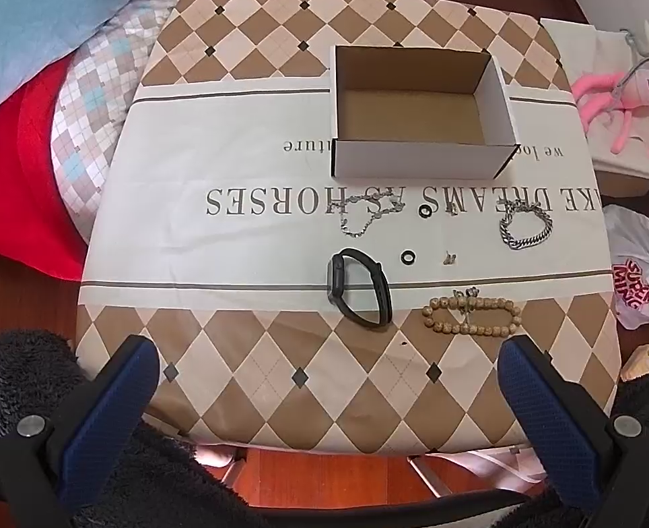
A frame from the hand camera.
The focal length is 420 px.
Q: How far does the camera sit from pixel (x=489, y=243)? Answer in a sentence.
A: From where the picture was taken, pixel (x=489, y=243) is about 39.5 centimeters away.
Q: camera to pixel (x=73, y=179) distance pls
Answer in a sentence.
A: The distance between the lens and pixel (x=73, y=179) is 41.7 centimeters.
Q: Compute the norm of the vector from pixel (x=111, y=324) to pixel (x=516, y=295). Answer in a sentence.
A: The vector from pixel (x=111, y=324) to pixel (x=516, y=295) has a length of 40.3 centimeters.
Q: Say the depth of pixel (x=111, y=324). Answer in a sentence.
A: Pixel (x=111, y=324) lies at roughly 37.1 centimeters from the camera.
